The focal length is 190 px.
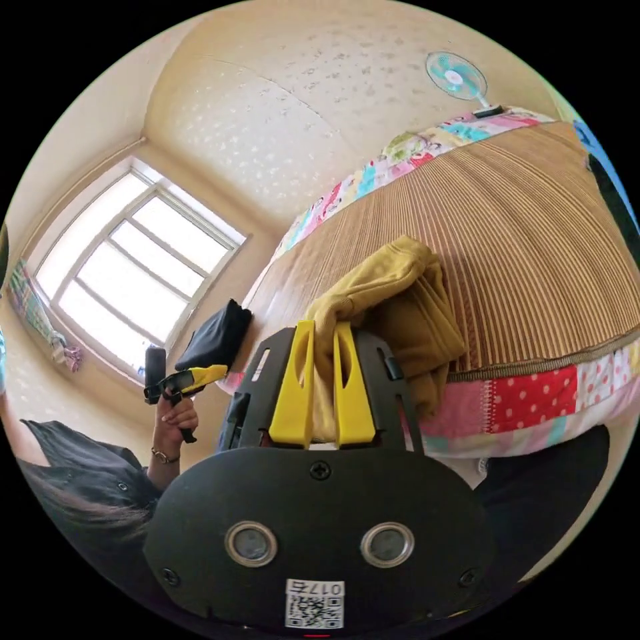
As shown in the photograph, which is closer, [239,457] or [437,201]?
[239,457]

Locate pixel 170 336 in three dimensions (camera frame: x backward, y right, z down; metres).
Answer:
(-1.313, -1.305, 0.084)

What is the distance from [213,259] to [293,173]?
119.5 centimetres

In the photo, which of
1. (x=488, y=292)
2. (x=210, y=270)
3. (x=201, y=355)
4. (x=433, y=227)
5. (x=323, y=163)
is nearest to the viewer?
(x=488, y=292)

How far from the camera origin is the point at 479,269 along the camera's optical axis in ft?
0.673

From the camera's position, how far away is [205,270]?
168.5cm

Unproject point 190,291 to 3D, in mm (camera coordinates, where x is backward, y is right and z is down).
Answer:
(-1542, -1269, -338)

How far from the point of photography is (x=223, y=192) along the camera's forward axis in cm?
159.0

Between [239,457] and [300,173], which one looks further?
[300,173]

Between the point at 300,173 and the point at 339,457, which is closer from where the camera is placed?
the point at 339,457

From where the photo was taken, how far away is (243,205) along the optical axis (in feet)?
5.663

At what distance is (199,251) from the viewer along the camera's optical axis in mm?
1653

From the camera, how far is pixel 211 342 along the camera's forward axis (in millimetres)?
631

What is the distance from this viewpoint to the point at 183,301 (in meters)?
1.462

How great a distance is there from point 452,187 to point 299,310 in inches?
21.51

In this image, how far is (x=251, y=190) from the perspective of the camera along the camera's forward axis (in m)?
1.543

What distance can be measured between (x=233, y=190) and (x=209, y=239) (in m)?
0.594

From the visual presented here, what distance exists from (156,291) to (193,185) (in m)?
1.194

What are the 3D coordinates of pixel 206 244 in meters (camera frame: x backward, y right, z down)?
(-1.713, -1.257, -0.899)

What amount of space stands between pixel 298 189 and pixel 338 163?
0.457m

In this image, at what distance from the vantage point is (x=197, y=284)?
160.1 cm

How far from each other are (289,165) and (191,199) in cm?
111.7

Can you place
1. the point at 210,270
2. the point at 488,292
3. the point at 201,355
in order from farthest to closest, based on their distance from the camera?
the point at 210,270, the point at 201,355, the point at 488,292
